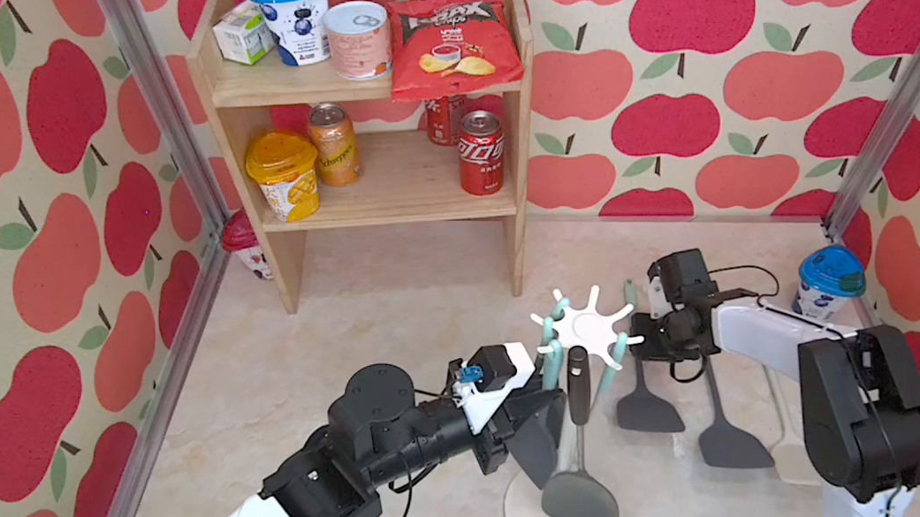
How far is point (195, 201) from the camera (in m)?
1.203
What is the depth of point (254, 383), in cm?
101.4
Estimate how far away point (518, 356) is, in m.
0.565
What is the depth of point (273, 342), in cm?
105.8
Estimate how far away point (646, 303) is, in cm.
111.7
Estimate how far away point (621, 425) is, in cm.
91.9
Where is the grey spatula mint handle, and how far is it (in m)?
(723, 445), 0.925 m
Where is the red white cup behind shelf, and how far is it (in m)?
(239, 237), 1.070 m
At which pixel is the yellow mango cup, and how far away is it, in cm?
(290, 187), 88.4 cm
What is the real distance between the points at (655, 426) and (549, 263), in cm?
36.5
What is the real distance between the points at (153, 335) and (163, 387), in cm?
8.8
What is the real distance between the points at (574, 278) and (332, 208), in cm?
43.4
